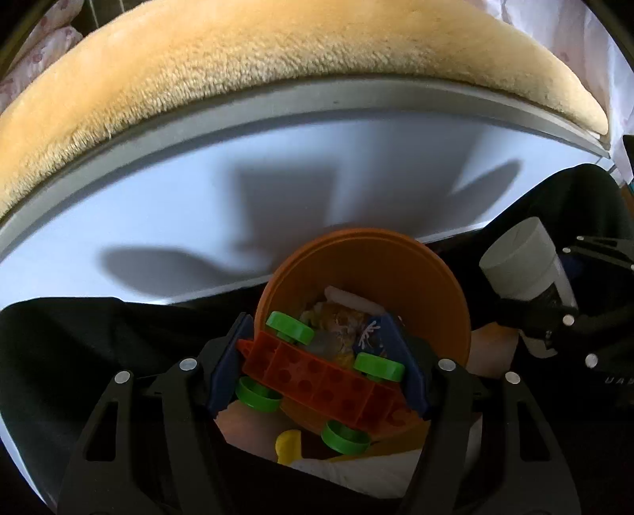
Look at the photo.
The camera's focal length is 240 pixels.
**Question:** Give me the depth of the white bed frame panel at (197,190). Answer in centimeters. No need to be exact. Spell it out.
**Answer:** eighteen centimetres

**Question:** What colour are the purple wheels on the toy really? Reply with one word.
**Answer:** Green

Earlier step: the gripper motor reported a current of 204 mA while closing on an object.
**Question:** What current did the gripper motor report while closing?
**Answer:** 204 mA

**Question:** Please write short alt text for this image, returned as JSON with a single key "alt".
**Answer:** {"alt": "A gripper holds a red toy block car with green wheels over an orange container, in front of a pale curved panel topped with fuzzy yellow material."}

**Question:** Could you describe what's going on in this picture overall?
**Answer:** A dark gripper is holding a red toy block vehicle with green wheels above a round orange container that already has a few things inside. Black fabric lies around the container, and a white item with a black part sits off to the right. Behind it all is a pale curved panel with fuzzy yellow material along its top, and the gripper's shadow falls across the panel.

